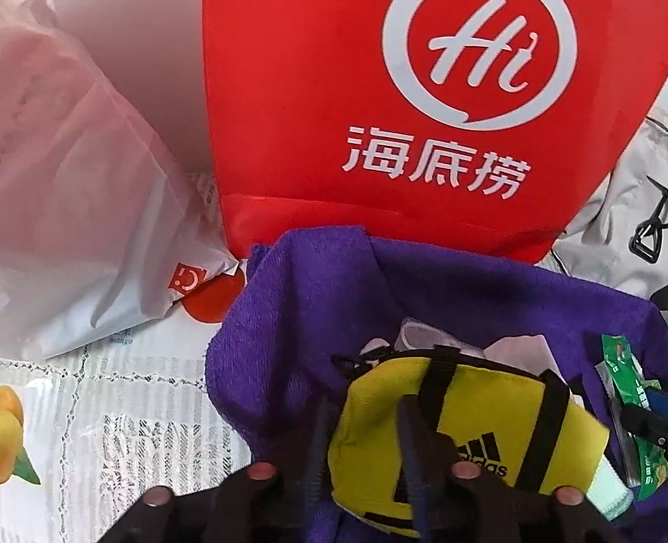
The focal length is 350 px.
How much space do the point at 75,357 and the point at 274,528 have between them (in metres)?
0.178

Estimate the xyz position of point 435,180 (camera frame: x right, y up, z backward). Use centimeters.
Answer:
(5.2, 4.8, -17.0)

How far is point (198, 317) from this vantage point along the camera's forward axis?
0.192 meters

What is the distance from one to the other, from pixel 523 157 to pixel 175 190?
0.186 meters

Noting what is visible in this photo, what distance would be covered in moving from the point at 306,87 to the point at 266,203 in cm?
7.3

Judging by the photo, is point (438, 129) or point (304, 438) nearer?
point (304, 438)

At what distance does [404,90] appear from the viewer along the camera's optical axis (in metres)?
0.130

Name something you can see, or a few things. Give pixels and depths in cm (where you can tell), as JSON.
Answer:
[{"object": "purple towel", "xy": [283, 320], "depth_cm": 16.6}, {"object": "white plastic bag", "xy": [30, 179]}, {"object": "red tote bag", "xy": [424, 95], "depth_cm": 13.1}]

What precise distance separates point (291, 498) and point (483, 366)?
8.7cm

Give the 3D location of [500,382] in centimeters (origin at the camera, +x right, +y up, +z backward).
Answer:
(6.3, -4.1, -11.6)

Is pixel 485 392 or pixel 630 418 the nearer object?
pixel 485 392

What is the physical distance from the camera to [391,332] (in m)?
0.195

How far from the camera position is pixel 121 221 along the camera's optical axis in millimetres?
141

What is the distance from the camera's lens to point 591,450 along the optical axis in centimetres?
9.6

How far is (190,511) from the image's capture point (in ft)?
0.211

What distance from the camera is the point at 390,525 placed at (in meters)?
0.108

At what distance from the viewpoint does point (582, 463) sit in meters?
0.095

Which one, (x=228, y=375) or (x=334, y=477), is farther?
(x=228, y=375)
